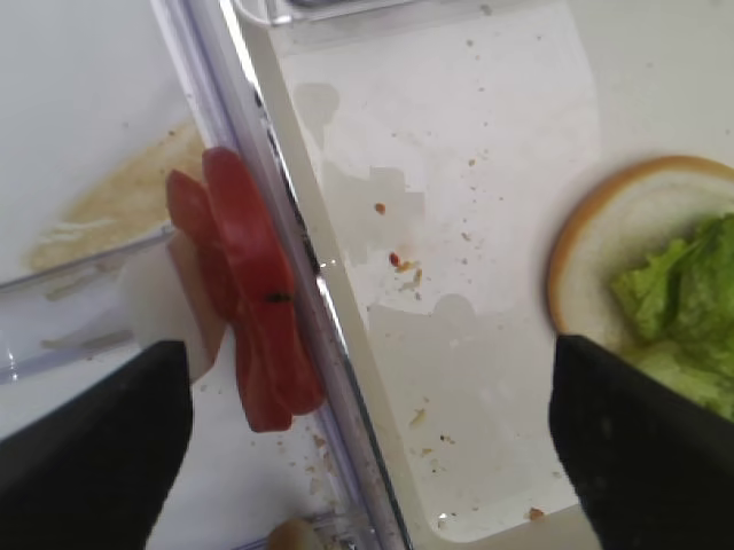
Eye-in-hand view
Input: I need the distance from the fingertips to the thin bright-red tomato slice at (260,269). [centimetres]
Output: 5
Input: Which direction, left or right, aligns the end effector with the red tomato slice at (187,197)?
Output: left
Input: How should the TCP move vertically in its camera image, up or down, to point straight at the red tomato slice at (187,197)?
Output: up
